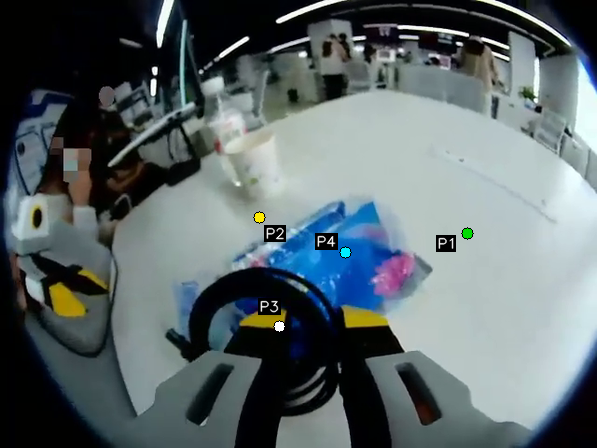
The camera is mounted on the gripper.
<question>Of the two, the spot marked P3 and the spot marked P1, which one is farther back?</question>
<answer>spot marked P1</answer>
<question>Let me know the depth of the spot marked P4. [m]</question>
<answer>0.144</answer>
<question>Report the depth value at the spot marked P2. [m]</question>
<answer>0.242</answer>
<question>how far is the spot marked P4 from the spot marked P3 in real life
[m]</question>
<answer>0.079</answer>
